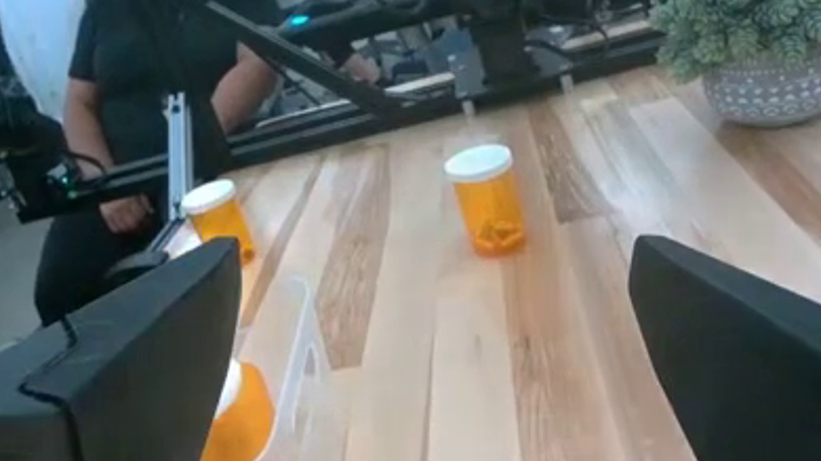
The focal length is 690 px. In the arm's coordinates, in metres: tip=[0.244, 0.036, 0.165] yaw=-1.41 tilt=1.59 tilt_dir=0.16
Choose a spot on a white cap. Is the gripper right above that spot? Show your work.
White cap: at (481, 163)
Spot straight below the gripper: below the picture
Gap right in the picture ≈ 0.029 m
Gap up in the picture ≈ 0.325 m
Picture right, in the arm's axes = (cos(yaw), sin(yaw)) = (cos(-1.41), sin(-1.41)) = (0.160, -0.987)
Picture up, in the arm's axes = (-sin(yaw), cos(yaw)) = (0.987, 0.160)
Move = gap right · picture right + gap up · picture up = 0.029 · (0.160, -0.987) + 0.325 · (0.987, 0.160) = (0.325, 0.023) m
New position = tip + move = (0.244, 0.036) + (0.325, 0.023) = (0.569, 0.059) m
Length of the move = √(0.325² + 0.023²) = 0.326 m
Lined up (within 0.02 m)? 0.326 ≥ 0.02, so no
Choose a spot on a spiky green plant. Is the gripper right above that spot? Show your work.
Spiky green plant: at (779, 3)
Spot straight below the gripper: below the picture
Gap right in the picture ≈ 0.249 m
Gap up in the picture ≈ 0.363 m
Picture right, in the arm's axes = (cos(yaw), sin(yaw)) = (cos(-1.41), sin(-1.41)) = (0.160, -0.987)
Picture up, in the arm's axes = (-sin(yaw), cos(yaw)) = (0.987, 0.160)
Move = gap right · picture right + gap up · picture up = 0.249 · (0.160, -0.987) + 0.363 · (0.987, 0.160) = (0.398, -0.188) m
New position = tip + move = (0.244, 0.036) + (0.398, -0.188) = (0.642, -0.152) m
Length of the move = √(0.398² + (-0.188)²) = 0.440 m
Lined up (within 0.02 m)? 0.440 ≥ 0.02, so no
